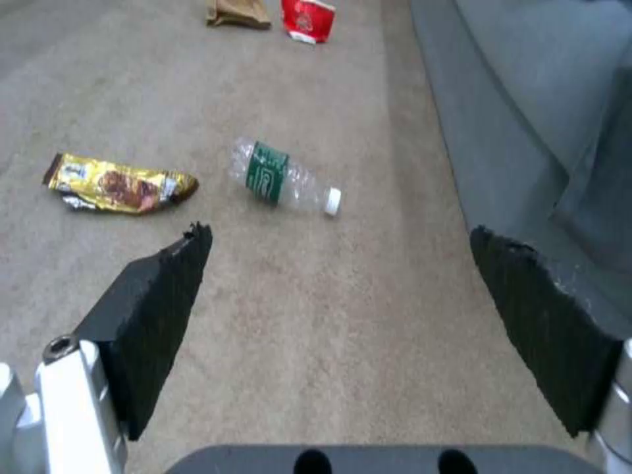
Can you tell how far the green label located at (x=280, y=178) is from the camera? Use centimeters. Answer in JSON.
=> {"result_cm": 48.4}
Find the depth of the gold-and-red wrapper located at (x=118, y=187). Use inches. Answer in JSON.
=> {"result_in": 19.0}
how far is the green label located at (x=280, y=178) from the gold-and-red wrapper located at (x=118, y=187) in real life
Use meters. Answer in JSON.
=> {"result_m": 0.245}
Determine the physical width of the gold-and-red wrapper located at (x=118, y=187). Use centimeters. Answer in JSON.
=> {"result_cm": 7.1}
